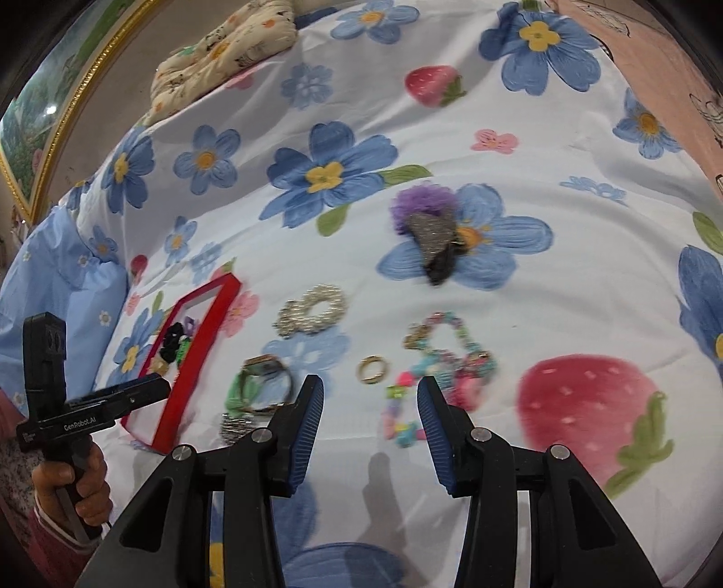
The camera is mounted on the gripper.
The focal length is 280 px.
What is the depth value of point (190, 247)?
A: 0.104m
B: 0.183m
C: 0.322m
D: 0.568m
D
Tell me the distance from the camera to point (551, 298).
A: 0.185m
B: 0.104m
A
Work out how far point (248, 446) is from the camera's viewpoint.
A: 0.013m
B: 0.022m
C: 0.068m
D: 0.039m
C
I'm trying to figure out how much farther back point (184, 291) is than point (568, 339). Any idea?
A: 0.243m
B: 0.369m
B
Quick one: depth of point (521, 227)?
A: 0.248m
B: 0.356m
C: 0.511m
D: 0.172m
A
